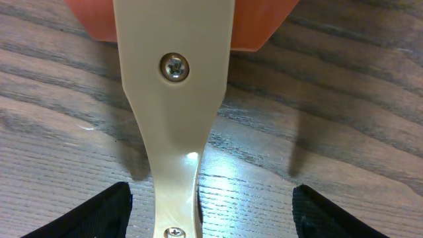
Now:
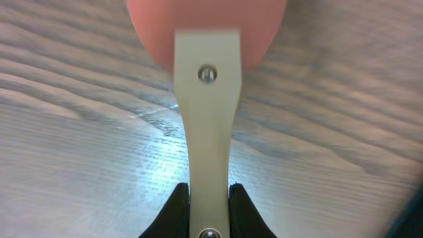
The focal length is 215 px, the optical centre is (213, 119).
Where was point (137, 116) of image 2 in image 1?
[97, 127]
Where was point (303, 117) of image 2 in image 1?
[369, 135]
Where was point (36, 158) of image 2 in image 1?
out of view
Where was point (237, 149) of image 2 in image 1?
[258, 179]
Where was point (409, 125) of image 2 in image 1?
out of view
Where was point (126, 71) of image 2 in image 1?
[67, 51]
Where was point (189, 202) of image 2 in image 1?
on the gripper
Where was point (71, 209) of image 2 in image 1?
out of view
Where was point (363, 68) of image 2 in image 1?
out of view
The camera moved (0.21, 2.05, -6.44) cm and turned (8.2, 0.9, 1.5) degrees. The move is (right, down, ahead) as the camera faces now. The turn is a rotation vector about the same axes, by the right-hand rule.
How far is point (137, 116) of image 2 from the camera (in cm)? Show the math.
In image 1: (97, 127)
Lens distortion: small
Corrected for the turn = (97, 127) rotated by (-8.2, -0.9, -1.5) degrees = (91, 162)
Disparity in x = 91 - 137 = -46 px
Pixels from centre = 91 - 213 = -122 px
Depth = (focal length × move right - pixels from centre × move ahead) / disparity = (215 × 0.21 - (-122) × (-6.44)) / (-46) = (45.15 - 785.68) / (-46) = -740.53 / (-46) = 16.1 cm
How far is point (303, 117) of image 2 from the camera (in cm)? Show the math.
In image 1: (369, 135)
Lens distortion: small
Corrected for the turn = (369, 135) rotated by (-8.2, -0.9, -1.5) degrees = (368, 162)
Disparity in x = 368 - 303 = 65 px
Pixels from centre = 368 - 213 = 155 px
Depth = (focal length × move right - pixels from centre × move ahead) / disparity = (215 × 0.21 - 155 × (-6.44)) / 65 = (45.15 - (-998.2)) / 65 = 1043.35 / 65 = 16.1 cm
